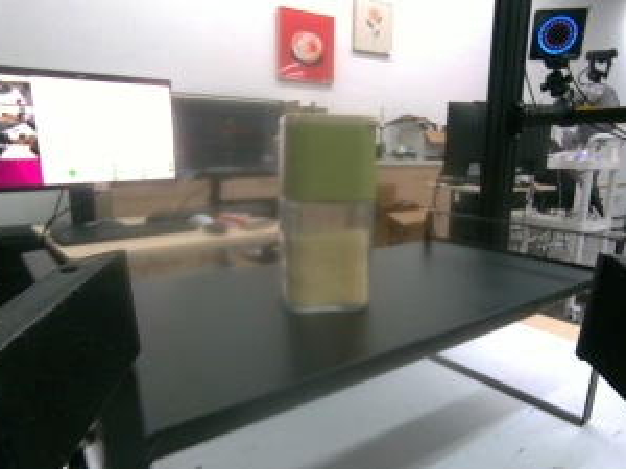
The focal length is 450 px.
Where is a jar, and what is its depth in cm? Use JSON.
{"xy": [328, 213], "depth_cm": 28.4}
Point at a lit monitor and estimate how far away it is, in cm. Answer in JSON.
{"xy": [67, 124], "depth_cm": 141.4}
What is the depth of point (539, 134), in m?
2.29
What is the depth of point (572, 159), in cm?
237.5
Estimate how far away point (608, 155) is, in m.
2.46
